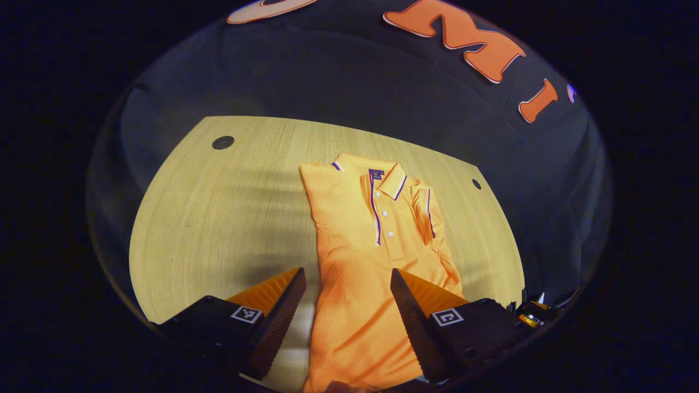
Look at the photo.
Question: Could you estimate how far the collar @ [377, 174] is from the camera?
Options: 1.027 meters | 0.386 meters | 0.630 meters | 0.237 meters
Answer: 0.386 meters

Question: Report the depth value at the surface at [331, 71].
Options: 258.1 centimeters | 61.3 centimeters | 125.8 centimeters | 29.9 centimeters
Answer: 29.9 centimeters

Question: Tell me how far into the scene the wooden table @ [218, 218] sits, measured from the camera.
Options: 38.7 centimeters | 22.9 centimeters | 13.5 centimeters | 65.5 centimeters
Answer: 22.9 centimeters

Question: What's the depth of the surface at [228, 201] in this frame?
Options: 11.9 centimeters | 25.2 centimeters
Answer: 25.2 centimeters

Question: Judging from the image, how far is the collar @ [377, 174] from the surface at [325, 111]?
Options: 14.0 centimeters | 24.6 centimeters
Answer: 24.6 centimeters

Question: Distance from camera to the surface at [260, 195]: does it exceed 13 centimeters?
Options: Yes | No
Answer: Yes

